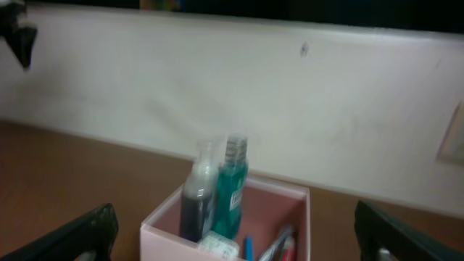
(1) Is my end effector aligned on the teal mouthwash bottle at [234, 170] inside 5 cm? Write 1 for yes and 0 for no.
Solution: 0
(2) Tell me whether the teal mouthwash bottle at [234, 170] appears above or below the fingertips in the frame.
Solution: above
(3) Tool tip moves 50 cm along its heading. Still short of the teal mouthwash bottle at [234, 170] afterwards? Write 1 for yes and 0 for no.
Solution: 0
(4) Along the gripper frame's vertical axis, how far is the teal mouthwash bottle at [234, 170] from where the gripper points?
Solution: 12.7 cm down
